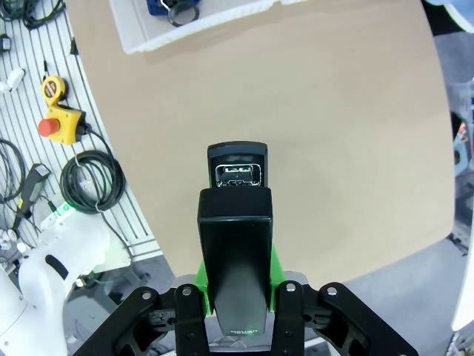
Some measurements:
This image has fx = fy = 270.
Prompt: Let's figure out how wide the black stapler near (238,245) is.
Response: 0.025 m

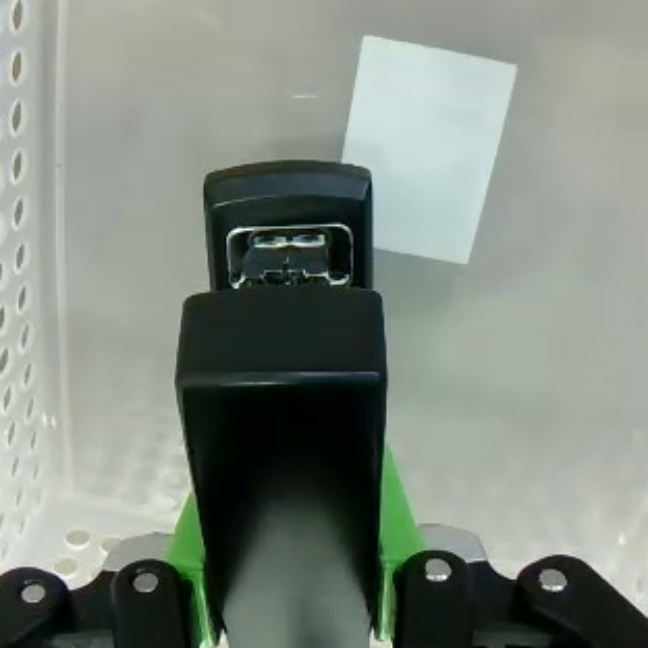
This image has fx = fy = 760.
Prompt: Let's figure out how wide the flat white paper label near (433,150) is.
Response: 0.035 m

